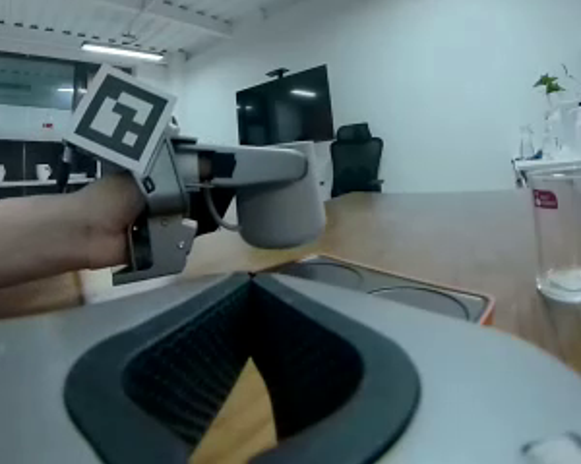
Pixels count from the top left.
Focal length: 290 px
Question: camera to the point at 312,57 longer than camera to the tray at 415,298? Write 1 for yes and 0 for no.
Answer: 1

Question: Estimate the distance from the camera to the point at 115,192.
Answer: 197 mm

Question: The point at 518,58 — depth?
Answer: 1723 mm

Question: Depth estimate for the point at 442,238, please.
Answer: 424 mm

Question: How far is the point at 518,58 from the tray at 415,298?
Answer: 2599 mm

